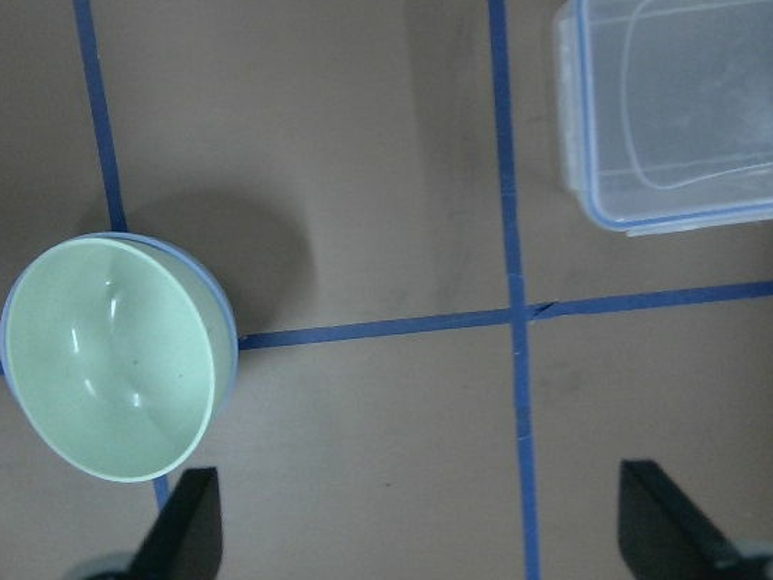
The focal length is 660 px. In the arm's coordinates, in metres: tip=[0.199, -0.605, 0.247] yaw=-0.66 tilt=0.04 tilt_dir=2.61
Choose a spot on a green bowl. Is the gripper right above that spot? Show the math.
Green bowl: at (117, 326)
Spot straight below the gripper: (401, 286)
Gap right in the image ≈ -0.178 m
Gap up in the image ≈ -0.020 m
Image right, in the arm's axes = (cos(yaw), sin(yaw)) = (cos(-0.66), sin(-0.66)) = (0.790, -0.613)
Image up, in the arm's axes = (-sin(yaw), cos(yaw)) = (0.613, 0.790)
Move = gap right · image right + gap up · image up = -0.178 · (0.790, -0.613) + (-0.020) · (0.613, 0.790) = (-0.153, 0.093) m
Target = tip + move = (0.199, -0.605) + (-0.153, 0.093) = (0.046, -0.512) m
Distance to move = √((-0.153)² + 0.093²) = 0.179 m
Lined up (within 0.02 m)? 0.179 ≥ 0.02, so no
